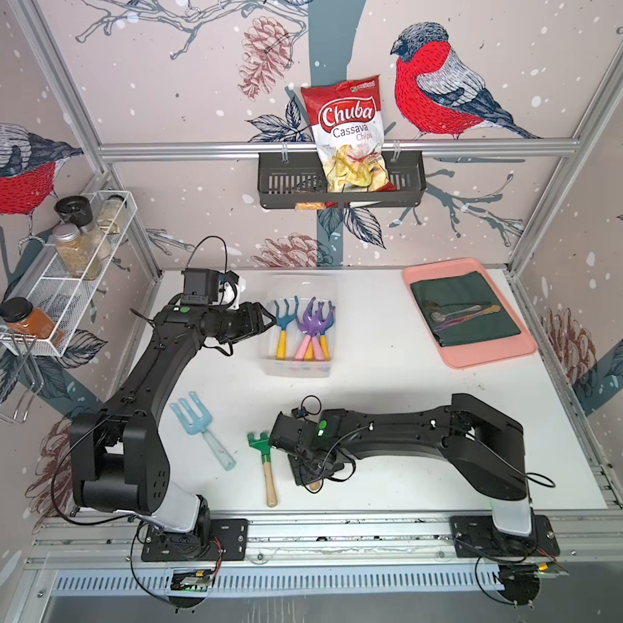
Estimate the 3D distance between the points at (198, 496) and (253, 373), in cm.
36.0
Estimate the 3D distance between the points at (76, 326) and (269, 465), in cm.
48.7
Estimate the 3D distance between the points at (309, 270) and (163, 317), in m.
0.705
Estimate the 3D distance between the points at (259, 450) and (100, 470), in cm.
44.5
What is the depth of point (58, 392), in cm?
83.0
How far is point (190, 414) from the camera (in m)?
0.925
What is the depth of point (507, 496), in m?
0.480
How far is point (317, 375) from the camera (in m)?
0.974
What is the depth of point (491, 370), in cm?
101.8
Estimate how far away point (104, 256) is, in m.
0.822
